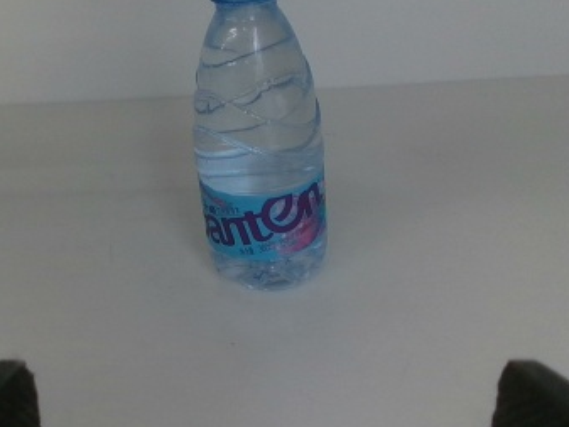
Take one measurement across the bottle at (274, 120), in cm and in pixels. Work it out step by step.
Actual size ≈ 6.1 cm
Edges: (195, 123), (320, 119)
Apparent size = √((320 - 195)² + (123 - 119)²) = 125 px
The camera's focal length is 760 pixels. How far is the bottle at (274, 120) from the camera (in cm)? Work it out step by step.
Depth = focal length × actual size / apparent size = 760 × 6.1 / 125 = 37.1 cm
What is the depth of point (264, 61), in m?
0.342
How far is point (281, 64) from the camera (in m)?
0.346
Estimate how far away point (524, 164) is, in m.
0.500
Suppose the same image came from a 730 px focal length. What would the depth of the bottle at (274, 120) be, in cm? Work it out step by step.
Depth = focal length × actual size / apparent size = 730 × 6.1 / 125 = 35.6 cm
